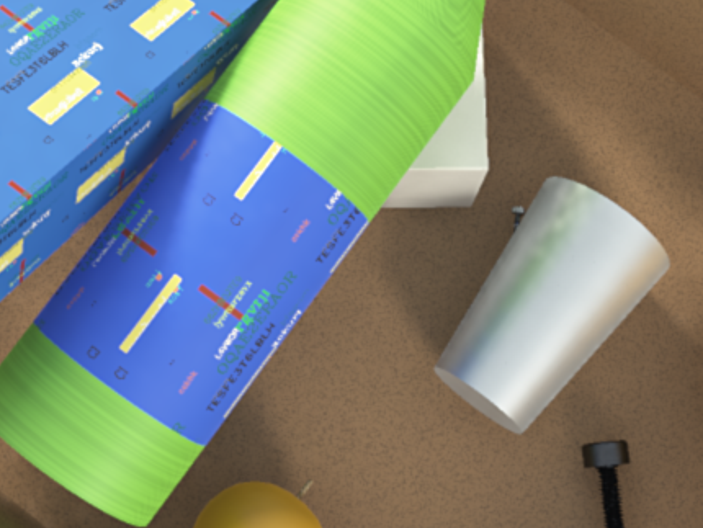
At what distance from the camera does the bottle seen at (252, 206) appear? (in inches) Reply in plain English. From the look of it, the bottle seen at (252, 206) is 22.1 in from the camera.
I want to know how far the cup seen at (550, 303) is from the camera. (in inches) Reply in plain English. The image puts the cup seen at (550, 303) at a depth of 25.6 in.
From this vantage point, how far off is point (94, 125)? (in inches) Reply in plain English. The distance from the camera to point (94, 125) is 21.3 in.
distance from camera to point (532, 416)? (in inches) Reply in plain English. Point (532, 416) sits 26.0 in from the camera.
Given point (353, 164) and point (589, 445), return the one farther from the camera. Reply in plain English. Between point (353, 164) and point (589, 445), the object deeper in the scene is point (589, 445).
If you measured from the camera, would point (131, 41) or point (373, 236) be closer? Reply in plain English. When point (131, 41) and point (373, 236) are compared by distance to the camera, the closer is point (131, 41).
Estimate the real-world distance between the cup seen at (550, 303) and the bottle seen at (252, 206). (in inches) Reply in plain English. A straight line from the cup seen at (550, 303) to the bottle seen at (252, 206) would be 6.5 in long.
